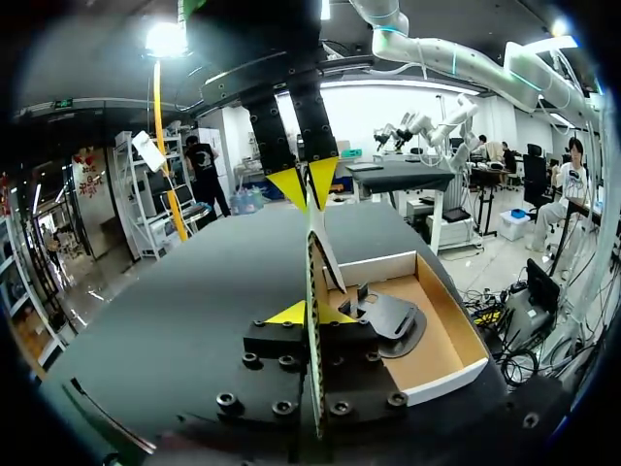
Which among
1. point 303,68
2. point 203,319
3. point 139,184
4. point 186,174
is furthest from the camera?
point 186,174

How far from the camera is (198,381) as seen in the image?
0.502ft

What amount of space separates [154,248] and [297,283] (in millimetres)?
3020

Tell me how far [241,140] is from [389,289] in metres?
5.40

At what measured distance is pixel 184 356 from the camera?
18.4 cm

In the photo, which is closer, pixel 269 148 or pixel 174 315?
pixel 269 148

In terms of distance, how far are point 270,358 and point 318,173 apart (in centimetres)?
12.1

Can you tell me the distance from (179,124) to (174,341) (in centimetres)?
405.8

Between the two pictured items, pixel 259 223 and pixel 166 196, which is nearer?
pixel 259 223

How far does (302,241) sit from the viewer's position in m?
0.47

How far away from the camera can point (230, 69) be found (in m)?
0.10

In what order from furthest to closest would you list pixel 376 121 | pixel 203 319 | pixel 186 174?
pixel 376 121 → pixel 186 174 → pixel 203 319

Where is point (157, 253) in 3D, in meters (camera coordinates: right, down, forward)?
(-2.249, 0.373, 2.353)

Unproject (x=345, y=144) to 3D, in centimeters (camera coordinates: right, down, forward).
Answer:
(77.9, -194.7, 442.9)

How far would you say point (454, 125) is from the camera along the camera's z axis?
3.330 feet

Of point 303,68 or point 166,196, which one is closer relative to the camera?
point 303,68

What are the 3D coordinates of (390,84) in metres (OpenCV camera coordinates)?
(1.850, -3.389, 3.722)

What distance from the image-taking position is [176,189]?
1638 mm

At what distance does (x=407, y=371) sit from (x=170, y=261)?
1.885 ft

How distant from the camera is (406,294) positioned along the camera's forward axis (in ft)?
0.74

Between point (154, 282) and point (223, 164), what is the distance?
4.53 m

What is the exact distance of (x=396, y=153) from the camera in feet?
13.11

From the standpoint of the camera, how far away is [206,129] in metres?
3.57
